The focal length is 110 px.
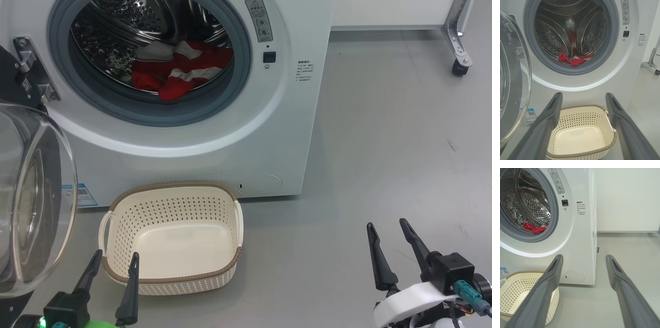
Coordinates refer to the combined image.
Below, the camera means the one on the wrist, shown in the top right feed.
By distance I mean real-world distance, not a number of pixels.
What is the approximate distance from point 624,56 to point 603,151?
351mm

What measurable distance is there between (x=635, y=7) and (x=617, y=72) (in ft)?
0.776

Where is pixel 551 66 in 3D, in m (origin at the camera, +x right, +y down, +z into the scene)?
(-0.108, -0.051, 0.428)

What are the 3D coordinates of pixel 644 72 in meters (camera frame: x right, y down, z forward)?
(0.644, -0.075, 1.056)

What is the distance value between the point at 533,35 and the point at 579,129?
0.458 metres

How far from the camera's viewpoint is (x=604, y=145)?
467 millimetres

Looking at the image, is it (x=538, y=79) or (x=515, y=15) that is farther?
(x=538, y=79)

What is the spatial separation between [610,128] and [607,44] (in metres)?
0.326

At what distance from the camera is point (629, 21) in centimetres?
35.8

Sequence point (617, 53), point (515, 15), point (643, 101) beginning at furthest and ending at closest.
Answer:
point (643, 101)
point (617, 53)
point (515, 15)

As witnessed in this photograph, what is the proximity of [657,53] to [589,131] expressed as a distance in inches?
62.99

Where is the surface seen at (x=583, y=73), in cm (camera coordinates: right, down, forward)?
(1.4, -2.6, 45.5)

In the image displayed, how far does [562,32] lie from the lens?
2.262ft

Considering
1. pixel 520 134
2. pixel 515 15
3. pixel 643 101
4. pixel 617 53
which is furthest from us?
pixel 643 101

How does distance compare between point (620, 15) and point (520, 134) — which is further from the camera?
point (520, 134)

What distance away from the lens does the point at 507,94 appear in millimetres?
278

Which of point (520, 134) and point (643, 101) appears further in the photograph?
point (643, 101)

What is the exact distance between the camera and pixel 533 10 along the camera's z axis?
0.320 meters

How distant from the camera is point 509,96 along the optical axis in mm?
279

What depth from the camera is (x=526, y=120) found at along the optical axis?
1.783 feet

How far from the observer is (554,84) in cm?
46.9

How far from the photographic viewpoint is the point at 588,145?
481mm

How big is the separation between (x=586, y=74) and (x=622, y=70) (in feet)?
0.503
